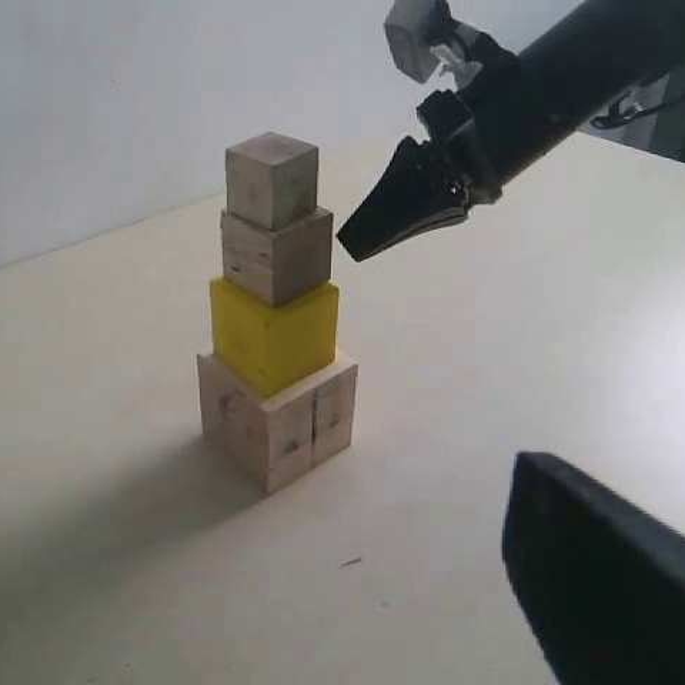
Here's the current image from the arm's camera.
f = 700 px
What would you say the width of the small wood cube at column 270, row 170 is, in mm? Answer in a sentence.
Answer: The small wood cube at column 270, row 170 has a width of 52 mm.
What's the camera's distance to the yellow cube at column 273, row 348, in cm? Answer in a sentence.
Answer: From where the picture was taken, the yellow cube at column 273, row 348 is about 42.7 cm away.
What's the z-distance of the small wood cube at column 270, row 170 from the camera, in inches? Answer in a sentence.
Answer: Along the camera's viewing axis, the small wood cube at column 270, row 170 is 15.0 in out.
